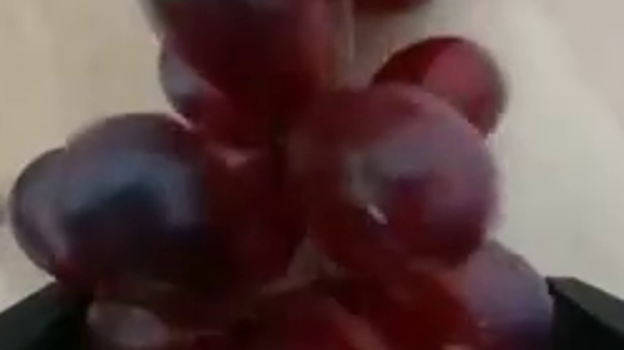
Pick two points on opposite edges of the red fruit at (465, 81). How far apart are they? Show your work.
Real span ≈ 1.7 cm
Endpoints: (398, 50), (507, 101)
Span in the image = √((507 - 398)² + (101 - 50)²) = 120 px
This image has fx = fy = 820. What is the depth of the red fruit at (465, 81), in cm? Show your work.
Depth = focal length · real span / span in the image = 820 · 1.7 / 120 = 11.6 cm
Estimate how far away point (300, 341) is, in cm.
8.7
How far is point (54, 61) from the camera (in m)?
0.137
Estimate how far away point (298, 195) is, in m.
0.089
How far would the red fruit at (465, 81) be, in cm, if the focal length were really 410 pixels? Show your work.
Depth = focal length · real span / span in the image = 410 · 1.7 / 120 = 5.8 cm
